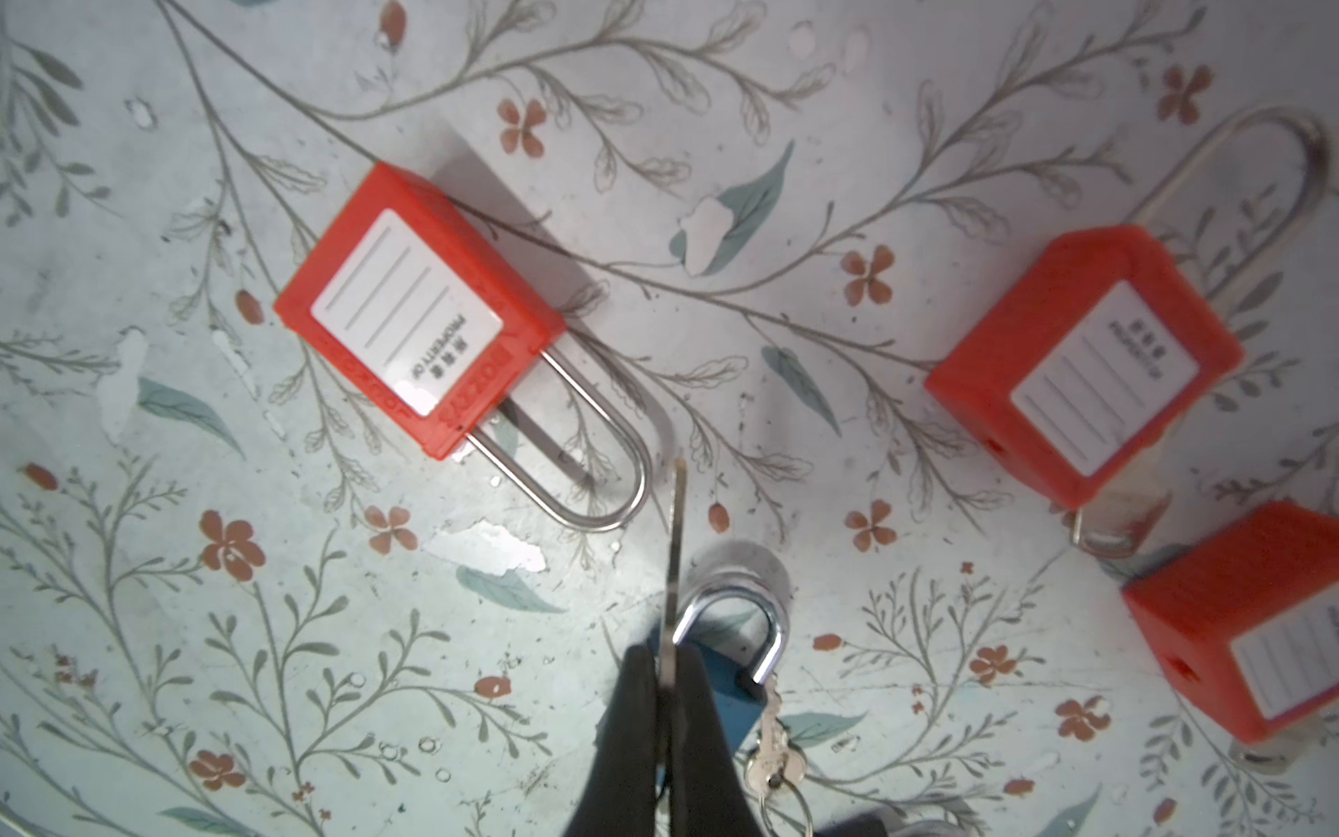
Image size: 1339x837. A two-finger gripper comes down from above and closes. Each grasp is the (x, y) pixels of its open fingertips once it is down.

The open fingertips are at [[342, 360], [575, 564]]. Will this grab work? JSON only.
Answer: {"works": false, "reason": "finger_hits_object"}

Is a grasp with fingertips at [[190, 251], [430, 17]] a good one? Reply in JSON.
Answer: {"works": false, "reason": "misses"}

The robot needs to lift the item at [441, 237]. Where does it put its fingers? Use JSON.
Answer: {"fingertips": [[368, 411], [530, 212]]}

